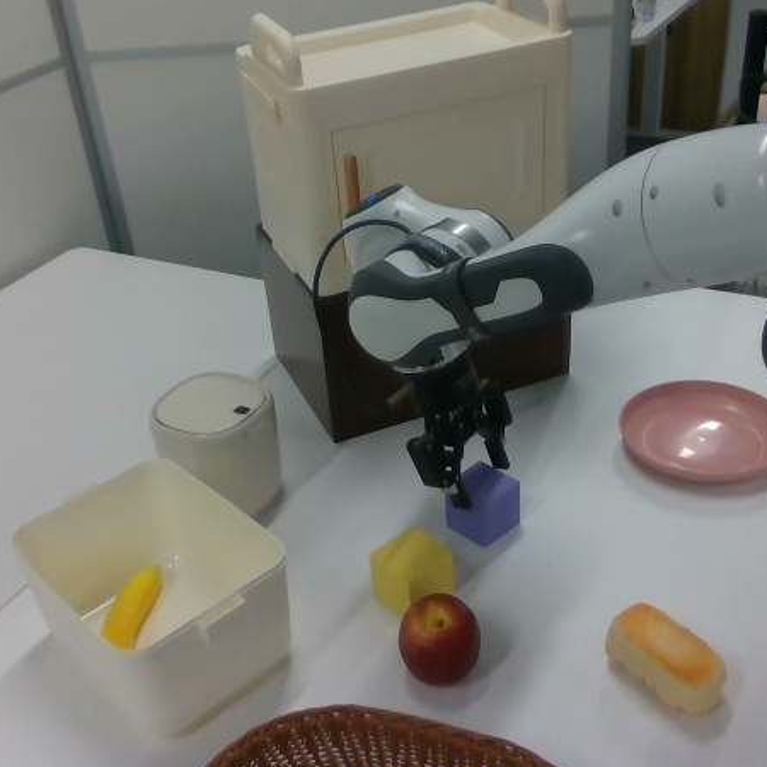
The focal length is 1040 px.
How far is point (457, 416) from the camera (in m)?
1.101
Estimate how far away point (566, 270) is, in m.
0.770
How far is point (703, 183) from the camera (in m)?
0.698
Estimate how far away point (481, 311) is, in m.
0.831
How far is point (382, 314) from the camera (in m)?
0.890
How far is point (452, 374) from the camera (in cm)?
105.7
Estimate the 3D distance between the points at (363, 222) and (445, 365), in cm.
18.2
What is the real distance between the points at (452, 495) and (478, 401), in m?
0.105
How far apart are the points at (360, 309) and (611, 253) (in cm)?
23.6
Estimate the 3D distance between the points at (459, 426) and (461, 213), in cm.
24.2
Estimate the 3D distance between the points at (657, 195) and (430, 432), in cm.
43.0
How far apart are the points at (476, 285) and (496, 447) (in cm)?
37.3
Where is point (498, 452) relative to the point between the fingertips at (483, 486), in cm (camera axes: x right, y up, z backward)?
1.8, 3.7, -0.9
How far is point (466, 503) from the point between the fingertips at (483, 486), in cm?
4.4
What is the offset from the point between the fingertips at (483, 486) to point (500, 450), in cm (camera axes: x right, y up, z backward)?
2.0, 3.9, -0.5
